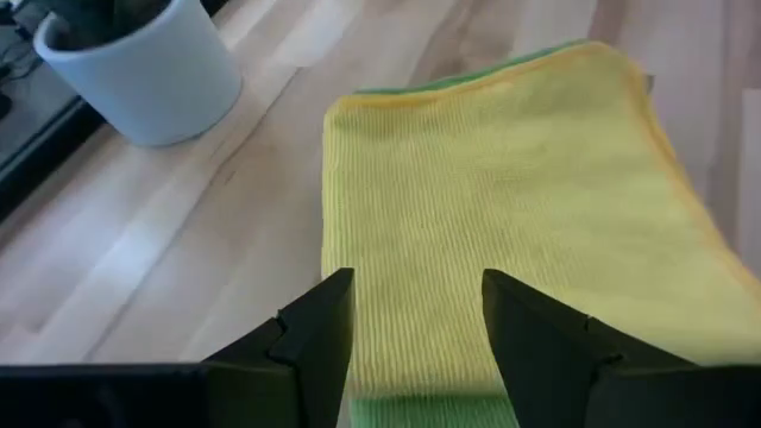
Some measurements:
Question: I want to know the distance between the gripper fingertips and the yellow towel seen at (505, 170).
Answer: around 8.9 cm

